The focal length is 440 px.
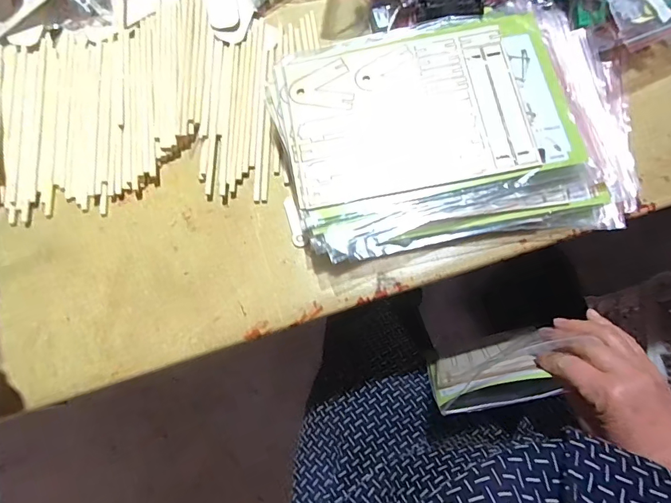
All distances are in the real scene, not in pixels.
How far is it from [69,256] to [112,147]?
101mm

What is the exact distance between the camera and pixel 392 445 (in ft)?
1.568

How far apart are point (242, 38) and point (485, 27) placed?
0.221 m

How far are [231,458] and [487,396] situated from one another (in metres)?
0.820

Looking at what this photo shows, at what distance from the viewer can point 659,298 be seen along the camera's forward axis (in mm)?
707

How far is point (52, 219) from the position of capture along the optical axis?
410 millimetres

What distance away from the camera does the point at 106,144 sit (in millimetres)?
413

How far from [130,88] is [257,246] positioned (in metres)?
0.188

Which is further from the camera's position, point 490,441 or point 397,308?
point 397,308

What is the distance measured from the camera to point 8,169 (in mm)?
416

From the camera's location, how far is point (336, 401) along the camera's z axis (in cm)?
51.0

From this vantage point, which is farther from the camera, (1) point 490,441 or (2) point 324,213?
(1) point 490,441

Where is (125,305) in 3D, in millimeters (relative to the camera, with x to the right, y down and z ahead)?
(-170, 44, 384)

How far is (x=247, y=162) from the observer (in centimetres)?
40.0

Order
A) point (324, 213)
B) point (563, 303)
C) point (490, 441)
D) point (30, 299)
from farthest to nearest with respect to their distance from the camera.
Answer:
point (563, 303) > point (490, 441) > point (30, 299) > point (324, 213)

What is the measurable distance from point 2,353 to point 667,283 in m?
0.913

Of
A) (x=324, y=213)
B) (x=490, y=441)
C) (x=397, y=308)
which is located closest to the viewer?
(x=324, y=213)

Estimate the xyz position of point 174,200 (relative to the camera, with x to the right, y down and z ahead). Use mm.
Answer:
(-138, -44, 403)

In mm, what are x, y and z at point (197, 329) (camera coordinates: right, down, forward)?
(-110, 63, 372)

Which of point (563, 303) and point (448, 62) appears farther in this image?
point (563, 303)

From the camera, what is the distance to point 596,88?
0.353 meters

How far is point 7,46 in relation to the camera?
1.446 feet

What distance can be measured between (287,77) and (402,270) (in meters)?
0.183
